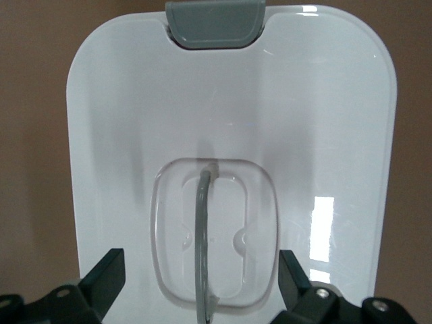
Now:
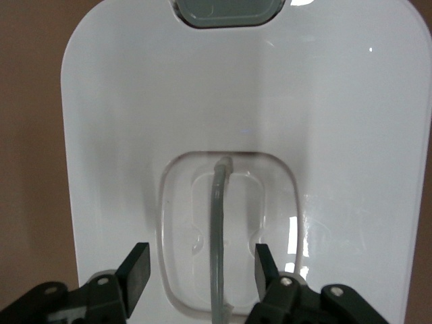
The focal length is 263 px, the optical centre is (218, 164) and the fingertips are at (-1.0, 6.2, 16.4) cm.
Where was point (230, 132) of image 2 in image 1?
[217, 141]
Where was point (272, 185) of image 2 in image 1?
[253, 189]
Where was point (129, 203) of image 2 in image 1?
[127, 203]
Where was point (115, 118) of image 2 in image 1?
[114, 126]
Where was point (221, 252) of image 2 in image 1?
[205, 249]
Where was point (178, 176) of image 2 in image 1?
[170, 180]
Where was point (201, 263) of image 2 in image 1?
[190, 258]
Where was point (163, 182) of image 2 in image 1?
[157, 185]
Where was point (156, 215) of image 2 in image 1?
[151, 214]
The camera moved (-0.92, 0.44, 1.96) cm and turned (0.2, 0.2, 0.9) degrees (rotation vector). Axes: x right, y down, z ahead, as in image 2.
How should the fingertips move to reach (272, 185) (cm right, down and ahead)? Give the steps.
Match in image 1: (253, 189)
Lens distortion: small
Corrected for the turn = (253, 189) rotated by (-0.2, -0.2, -0.9) degrees = (252, 189)
Disparity in x = 252 − 272 = -20 px
Pixels from centre = 252 − 218 = 34 px
Depth = (focal length × move right − pixels from centre × move ahead) / disparity = (263 × (-0.92) − 34 × 1.96) / (-20) = (-241.96 − 66.64) / (-20) = -308.6 / (-20) = 15.4 cm
Right of the camera = (x − centre x) × depth / focal length = (272 − 218) × 15.4 / 263 = 3.2 cm
Down from the camera = (y − centre y) × depth / focal length = (185 − 164) × 15.4 / 263 = 1.2 cm
Offset = (right, down, depth) − fingertips = (3.2, 1.2, 15.4) − (-1.0, 6.2, 16.4) = (4.2, -5.0, -1.0) cm
Between the fingers? no
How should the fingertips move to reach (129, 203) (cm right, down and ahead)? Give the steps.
Match in image 1: (127, 203)
Lens distortion: small
Corrected for the turn = (127, 203) rotated by (-0.2, -0.2, -0.9) degrees = (127, 205)
Disparity in x = 127 − 129 = -2 px, too small to triangulate
Depth ≈ 17.8 cm
Right of the camera = (x − centre x) × depth / focal length = (129 − 218) × 17.8 / 263 = -6.0 cm
Down from the camera = (y − centre y) × depth / focal length = (203 − 164) × 17.8 / 263 = 2.6 cm
Offset = (right, down, depth) − fingertips = (-6.0, 2.6, 17.8) − (-1.0, 6.2, 16.4) = (-5.0, -3.6, 1.4) cm
Between the fingers? no
